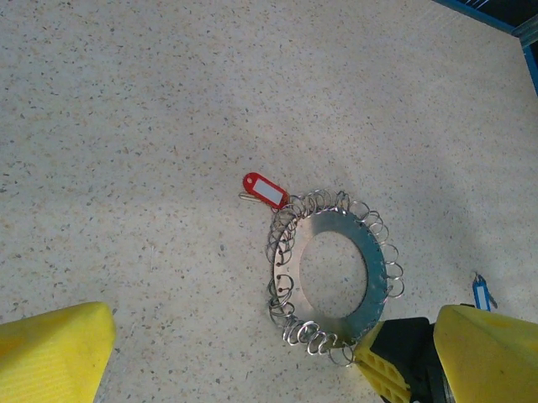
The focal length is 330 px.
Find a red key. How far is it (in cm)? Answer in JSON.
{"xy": [256, 185], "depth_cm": 31.4}
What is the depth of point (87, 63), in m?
0.271
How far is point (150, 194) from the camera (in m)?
0.268
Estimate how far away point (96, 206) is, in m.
0.247
